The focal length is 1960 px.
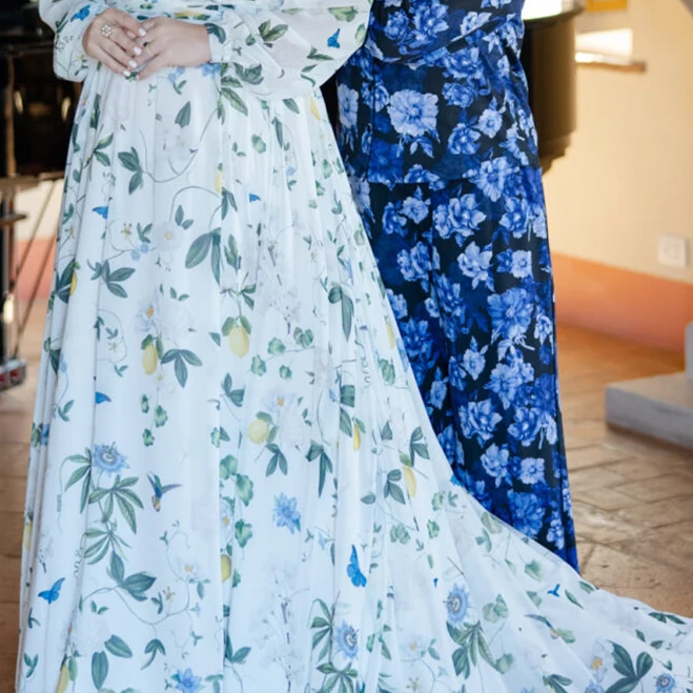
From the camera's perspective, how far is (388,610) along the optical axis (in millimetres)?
3187

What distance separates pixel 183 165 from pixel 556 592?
102 cm

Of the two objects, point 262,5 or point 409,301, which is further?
point 409,301

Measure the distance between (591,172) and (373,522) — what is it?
3.69 meters

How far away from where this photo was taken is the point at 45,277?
730cm

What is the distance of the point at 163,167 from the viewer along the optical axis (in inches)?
122

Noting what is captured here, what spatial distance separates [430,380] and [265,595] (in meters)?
0.85

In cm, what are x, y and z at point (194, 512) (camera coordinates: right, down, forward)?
(-24, 26, 312)

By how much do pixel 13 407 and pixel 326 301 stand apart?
2.80m

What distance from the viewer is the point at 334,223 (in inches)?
127

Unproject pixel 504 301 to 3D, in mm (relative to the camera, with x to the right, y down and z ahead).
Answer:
(304, -87, 3776)

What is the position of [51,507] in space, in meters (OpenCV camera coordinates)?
(-0.48, 0.26, 3.16)

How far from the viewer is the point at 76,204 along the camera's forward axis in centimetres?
320

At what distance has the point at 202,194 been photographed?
3.10m

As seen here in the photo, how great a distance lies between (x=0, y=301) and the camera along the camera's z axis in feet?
19.2

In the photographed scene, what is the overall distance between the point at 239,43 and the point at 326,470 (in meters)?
0.70

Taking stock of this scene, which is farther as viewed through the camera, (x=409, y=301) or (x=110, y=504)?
(x=409, y=301)

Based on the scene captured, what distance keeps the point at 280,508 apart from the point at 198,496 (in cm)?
14

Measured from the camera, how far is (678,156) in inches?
248

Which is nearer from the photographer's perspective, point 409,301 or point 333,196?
point 333,196

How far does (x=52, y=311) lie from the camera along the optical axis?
10.6 ft
